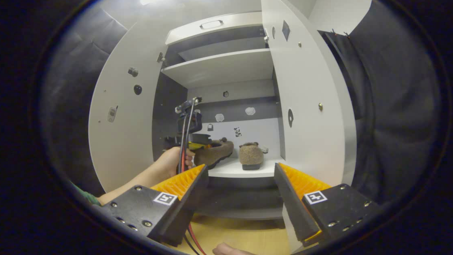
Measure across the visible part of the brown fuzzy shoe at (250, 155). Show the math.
True size ≈ 7.3 cm
Endpoints: (239, 156), (263, 155)
Size in pixels = √((263 − 239)² + (156 − 155)²) = 24 px
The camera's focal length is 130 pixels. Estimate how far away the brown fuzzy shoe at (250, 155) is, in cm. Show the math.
Distance = focal length × true size / size in pixels = 130 × 7.3 / 24 = 39.5 cm
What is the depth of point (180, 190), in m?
0.082
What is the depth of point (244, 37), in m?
0.506
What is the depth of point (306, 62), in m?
0.134
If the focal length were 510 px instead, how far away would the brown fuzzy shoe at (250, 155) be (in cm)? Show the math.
Distance = focal length × true size / size in pixels = 510 × 7.3 / 24 = 155.1 cm
